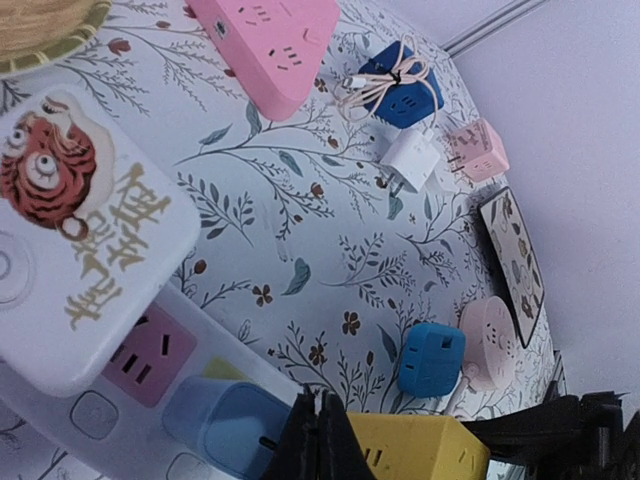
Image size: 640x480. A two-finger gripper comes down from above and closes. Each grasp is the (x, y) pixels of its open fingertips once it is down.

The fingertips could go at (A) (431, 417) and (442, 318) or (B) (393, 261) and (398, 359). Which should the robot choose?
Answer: A

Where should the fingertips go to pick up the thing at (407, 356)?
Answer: [[410, 312], [441, 400]]

